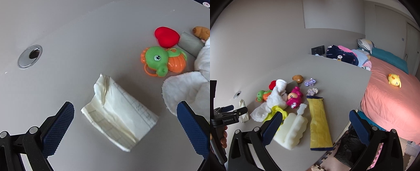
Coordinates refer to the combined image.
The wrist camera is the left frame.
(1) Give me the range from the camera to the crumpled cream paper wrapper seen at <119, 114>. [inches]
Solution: That's 5.0 in.
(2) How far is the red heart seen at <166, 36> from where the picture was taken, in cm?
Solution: I'd say 18.8 cm.
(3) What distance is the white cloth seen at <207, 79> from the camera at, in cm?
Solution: Looks like 12.5 cm.
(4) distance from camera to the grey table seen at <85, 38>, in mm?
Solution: Approximately 232 mm.
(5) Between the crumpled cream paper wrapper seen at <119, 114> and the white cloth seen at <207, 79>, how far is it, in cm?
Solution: It's about 12.3 cm.
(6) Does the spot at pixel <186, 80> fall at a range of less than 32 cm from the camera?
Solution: Yep.
